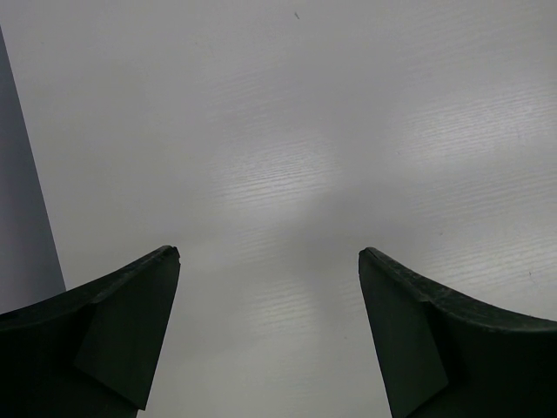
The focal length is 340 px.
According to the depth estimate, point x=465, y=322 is 2.6 inches from the camera.
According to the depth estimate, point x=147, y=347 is 4.6 inches from the camera.
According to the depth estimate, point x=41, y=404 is 2.7 inches from the camera.
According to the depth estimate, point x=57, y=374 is 2.7 inches from the camera.
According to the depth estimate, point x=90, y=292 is 3.6 inches from the camera.
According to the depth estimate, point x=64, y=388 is 2.9 inches from the camera.
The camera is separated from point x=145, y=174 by 12.7 inches.
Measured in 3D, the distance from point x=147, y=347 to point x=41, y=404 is 1.9 inches.
